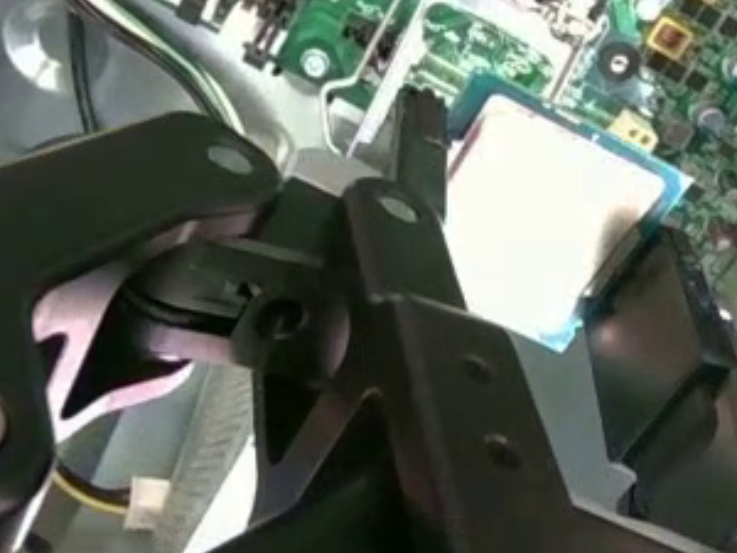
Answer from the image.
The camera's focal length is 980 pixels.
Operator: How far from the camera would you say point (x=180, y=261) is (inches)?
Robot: Roughly 4.1 in.
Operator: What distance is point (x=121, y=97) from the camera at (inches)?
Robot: About 12.0 in.
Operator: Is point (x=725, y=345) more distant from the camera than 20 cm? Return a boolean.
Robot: False
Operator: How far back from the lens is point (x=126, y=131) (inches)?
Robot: 4.1 in.
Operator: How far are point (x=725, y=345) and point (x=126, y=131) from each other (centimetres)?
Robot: Roughly 7.9 cm in a straight line.
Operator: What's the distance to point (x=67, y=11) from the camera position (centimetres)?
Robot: Maybe 29.0 cm.
